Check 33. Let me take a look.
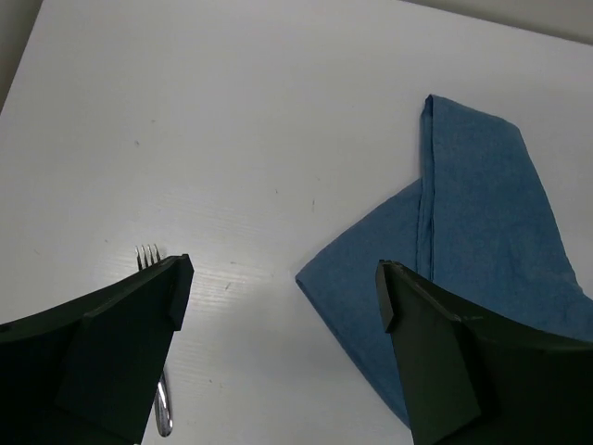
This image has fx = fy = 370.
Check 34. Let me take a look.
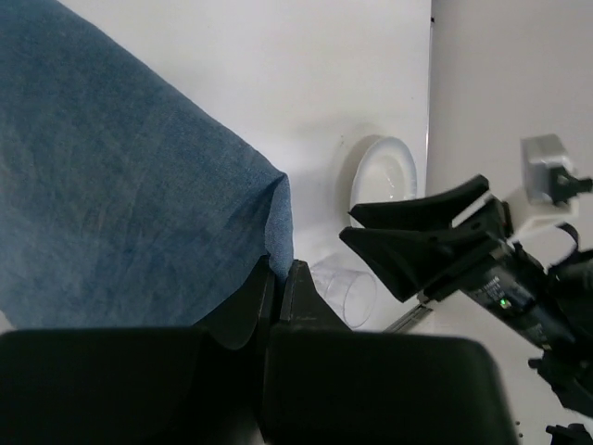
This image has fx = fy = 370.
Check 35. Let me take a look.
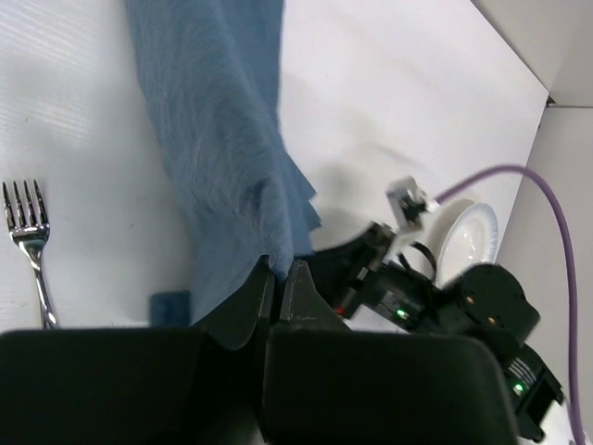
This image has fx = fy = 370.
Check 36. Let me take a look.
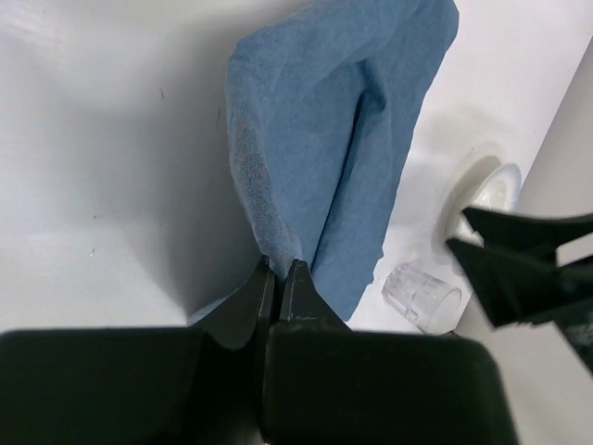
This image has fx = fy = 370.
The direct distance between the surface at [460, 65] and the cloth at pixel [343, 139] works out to 20.8 cm.
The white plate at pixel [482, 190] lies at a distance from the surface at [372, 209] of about 24.5 cm.
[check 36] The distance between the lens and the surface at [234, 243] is 33.6 cm.
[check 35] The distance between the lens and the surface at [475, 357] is 3.3 cm.
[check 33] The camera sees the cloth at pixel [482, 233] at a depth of 43.3 cm.
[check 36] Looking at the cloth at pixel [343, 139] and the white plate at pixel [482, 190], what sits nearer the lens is the cloth.
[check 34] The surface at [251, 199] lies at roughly 15.6 cm from the camera.
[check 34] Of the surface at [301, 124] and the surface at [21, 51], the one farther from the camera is the surface at [301, 124].
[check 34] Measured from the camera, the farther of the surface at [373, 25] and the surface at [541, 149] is the surface at [373, 25].
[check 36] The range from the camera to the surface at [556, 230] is 34.5 cm.
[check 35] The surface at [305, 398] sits 3.1 cm from the camera.
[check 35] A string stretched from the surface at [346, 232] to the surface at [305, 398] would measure 48.1 cm.
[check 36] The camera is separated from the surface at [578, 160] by 75.3 cm.
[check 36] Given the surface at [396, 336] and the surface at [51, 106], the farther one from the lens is the surface at [51, 106].
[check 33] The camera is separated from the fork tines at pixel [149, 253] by 39.2 cm.
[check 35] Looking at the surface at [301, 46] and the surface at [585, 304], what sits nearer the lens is the surface at [301, 46].
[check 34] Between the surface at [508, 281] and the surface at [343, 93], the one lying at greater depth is the surface at [343, 93].
